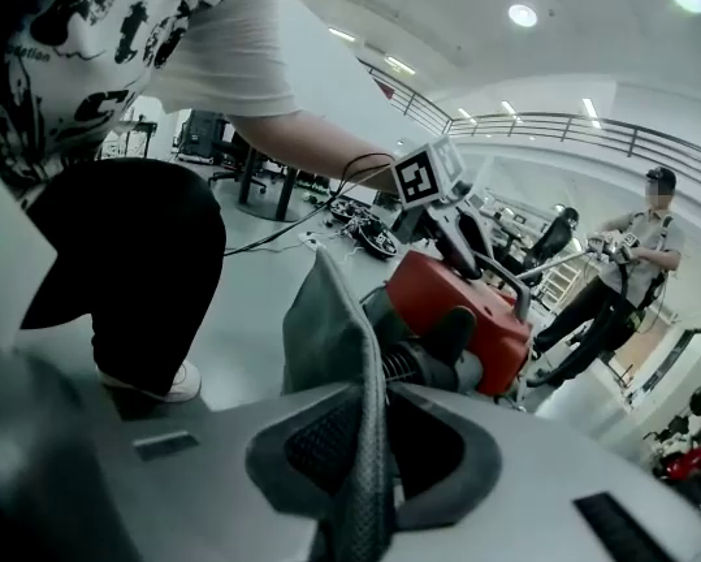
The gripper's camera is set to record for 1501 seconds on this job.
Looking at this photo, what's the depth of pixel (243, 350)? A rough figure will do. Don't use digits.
Fifty-three centimetres
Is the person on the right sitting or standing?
Standing up.
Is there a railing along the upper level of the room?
Yes, a dark railing runs along the upper level.
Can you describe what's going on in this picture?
A fisheye view of a bright indoor workspace shows a red object with a handle in front of the camera, one person reaching in from the left and another standing on the right holding some equipment.
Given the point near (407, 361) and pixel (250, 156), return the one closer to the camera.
The point near (407, 361)
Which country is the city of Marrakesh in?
Morocco.
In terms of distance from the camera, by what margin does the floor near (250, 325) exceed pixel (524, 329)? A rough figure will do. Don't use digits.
Forty-four centimetres
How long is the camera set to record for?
It is set to record for 1501 seconds.
